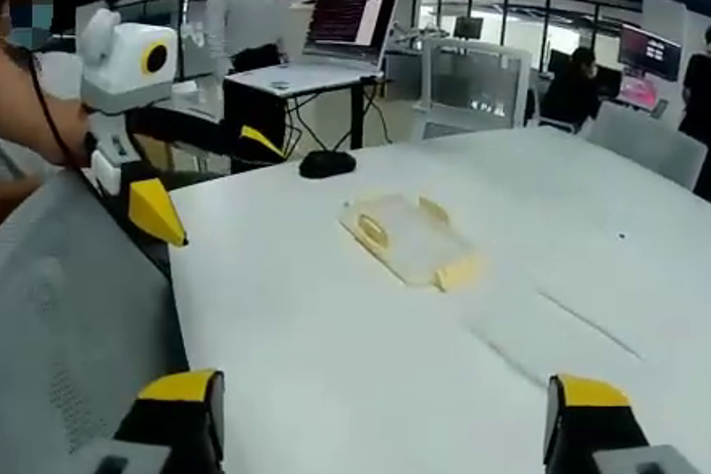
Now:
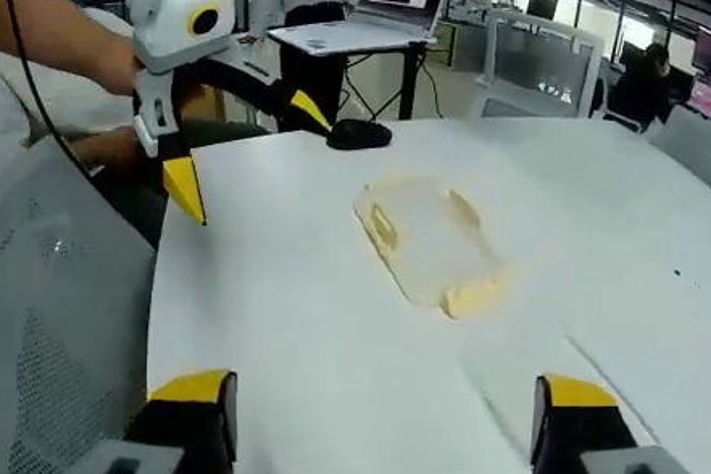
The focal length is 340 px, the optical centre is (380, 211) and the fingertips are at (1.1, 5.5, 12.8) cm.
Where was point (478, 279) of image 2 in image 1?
[456, 260]
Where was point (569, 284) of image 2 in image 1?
[533, 256]
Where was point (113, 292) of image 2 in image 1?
[133, 321]
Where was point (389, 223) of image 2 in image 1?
[379, 227]
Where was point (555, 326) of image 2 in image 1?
[528, 286]
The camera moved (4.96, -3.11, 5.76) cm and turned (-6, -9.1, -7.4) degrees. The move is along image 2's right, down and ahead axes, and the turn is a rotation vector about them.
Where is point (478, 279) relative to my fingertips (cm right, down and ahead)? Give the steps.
In image 1: (456, 260)
Lens distortion: small
Without the rotation = (456, 260) rotated by (6, 9.1, 7.4) degrees = (509, 239)
Disparity in y = 239 - 279 = -40 px
Pixels from centre = 239 - 211 = 28 px
Depth = (focal length · move down - pixels from centre · move ahead) / disparity = (340 · (-3.11) - 28 · 5.76) / (-40) = (-1057.4 - 161.28) / (-40) = -1218.68 / (-40) = 30.5 cm
Right of the camera ≈ 9.3 cm
Down from the camera ≈ 6.4 cm
From the fingertips = (right, down, depth) - fingertips = (9.3, 6.4, 30.5) - (1.1, 5.5, 12.8) = (8.2, 0.9, 17.7) cm
Is that point where the fingertips would close? no
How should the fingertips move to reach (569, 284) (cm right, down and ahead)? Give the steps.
In image 1: (533, 256)
Lens distortion: too large to triangulate
Depth ≈ 30.7 cm
Right of the camera ≈ 19.7 cm
Down from the camera ≈ 7.6 cm
From the fingertips = (right, down, depth) - fingertips = (19.7, 7.6, 30.7) - (1.1, 5.5, 12.8) = (18.6, 2.1, 17.9) cm
Is that point where the fingertips would close? no
